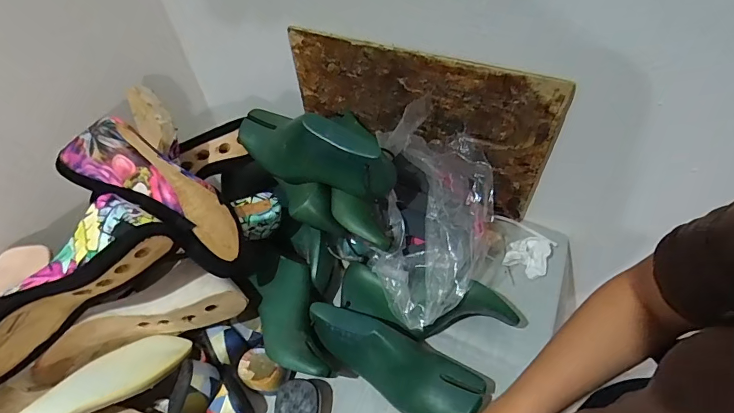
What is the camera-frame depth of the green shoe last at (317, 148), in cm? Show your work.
Edges: (238, 135), (394, 166)
True span across the line of sight ≈ 20.7 cm
Apparent span = sqrt((394 - 238)^2 + (166 - 135)^2) = 159 px
Focal length ≈ 410 px
Depth = focal length * true span / apparent span = 410 * 20.7 / 159 = 53.4 cm
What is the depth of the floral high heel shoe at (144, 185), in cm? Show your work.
Edges: (71, 140), (251, 257)
True span across the line of sight ≈ 24.4 cm
Apparent span = sqrt((251 - 71)^2 + (257 - 140)^2) = 215 px
Depth = focal length * true span / apparent span = 410 * 24.4 / 215 = 46.5 cm
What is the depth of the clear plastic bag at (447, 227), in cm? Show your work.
Edges: (428, 97), (421, 330)
True span across the line of sight ≈ 29.9 cm
Apparent span = sqrt((428 - 421)^2 + (330 - 97)^2) = 233 px
Depth = focal length * true span / apparent span = 410 * 29.9 / 233 = 52.6 cm
